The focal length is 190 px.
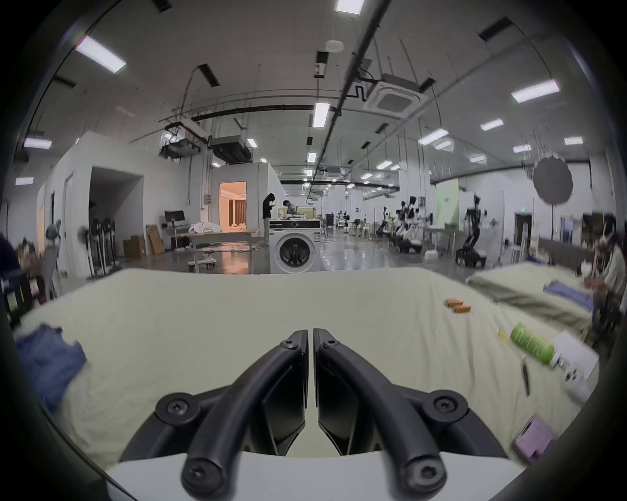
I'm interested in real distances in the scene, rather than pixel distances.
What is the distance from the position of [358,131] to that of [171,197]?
27.553ft

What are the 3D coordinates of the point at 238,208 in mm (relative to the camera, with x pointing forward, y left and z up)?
(6910, 3021, 1709)

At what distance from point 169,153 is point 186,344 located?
23.489 feet

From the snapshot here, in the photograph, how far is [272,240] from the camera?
6.798 ft

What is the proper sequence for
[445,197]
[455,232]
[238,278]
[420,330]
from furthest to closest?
[445,197] → [455,232] → [238,278] → [420,330]

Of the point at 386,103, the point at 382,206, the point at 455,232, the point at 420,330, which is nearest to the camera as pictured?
the point at 420,330

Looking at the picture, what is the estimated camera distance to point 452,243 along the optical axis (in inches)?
166.57

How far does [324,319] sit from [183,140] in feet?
22.20

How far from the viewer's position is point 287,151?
873.1 centimetres

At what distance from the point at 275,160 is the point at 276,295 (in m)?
9.89

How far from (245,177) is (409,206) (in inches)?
229.95

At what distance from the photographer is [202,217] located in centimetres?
595.3

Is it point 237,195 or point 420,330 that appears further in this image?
point 237,195

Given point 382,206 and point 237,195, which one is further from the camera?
point 382,206

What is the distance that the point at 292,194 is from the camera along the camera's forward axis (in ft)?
27.59

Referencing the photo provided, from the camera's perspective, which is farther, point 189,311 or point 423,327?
point 189,311

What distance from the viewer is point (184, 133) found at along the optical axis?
459.8 centimetres

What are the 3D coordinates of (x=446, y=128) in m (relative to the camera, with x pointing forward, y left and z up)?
(5.512, -5.795, 5.361)

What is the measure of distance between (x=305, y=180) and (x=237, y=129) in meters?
4.13

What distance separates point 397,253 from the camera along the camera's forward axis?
4722mm

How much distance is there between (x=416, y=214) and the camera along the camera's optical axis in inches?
173.04

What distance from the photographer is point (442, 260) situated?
3.73 metres

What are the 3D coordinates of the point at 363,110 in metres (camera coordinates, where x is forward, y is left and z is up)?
(5.633, -1.900, 5.416)
